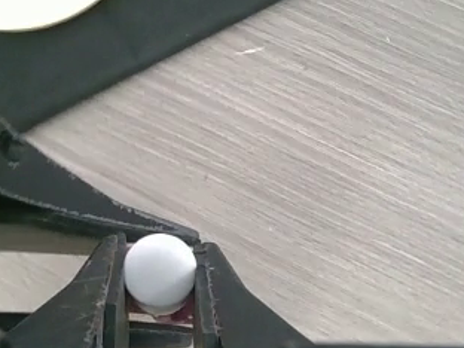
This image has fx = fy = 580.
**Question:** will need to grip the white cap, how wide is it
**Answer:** 0.6 inches

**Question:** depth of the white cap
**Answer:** 4.6 inches

